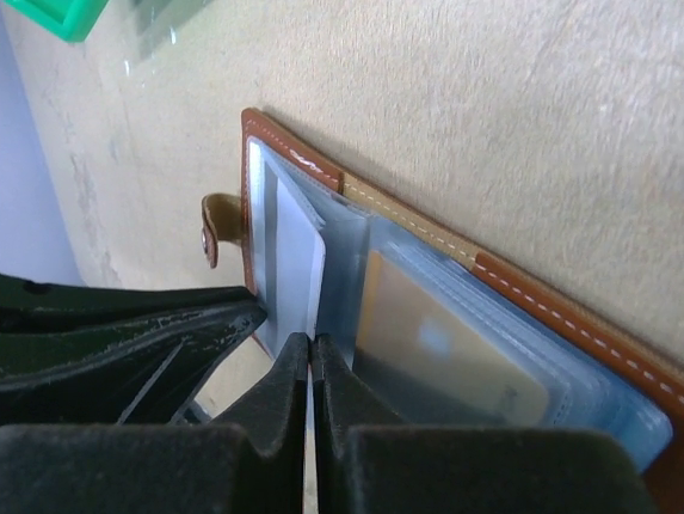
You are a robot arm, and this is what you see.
left or right of the jaws: the card holder at 645,373
Answer:
Right, judging by the image.
Estimate depth: the card holder at 645,373. [cm]
Answer:
I'd say 8.2 cm.
